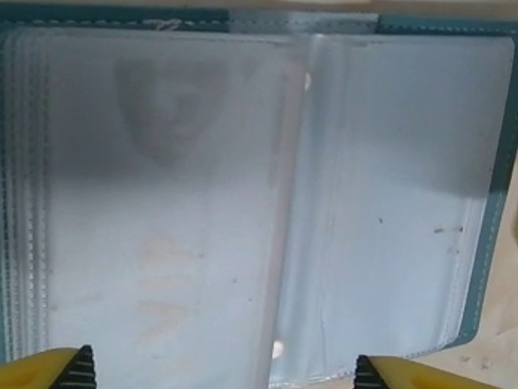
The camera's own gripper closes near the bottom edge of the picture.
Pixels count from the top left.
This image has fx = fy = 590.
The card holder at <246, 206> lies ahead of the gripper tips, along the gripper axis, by 5 cm.
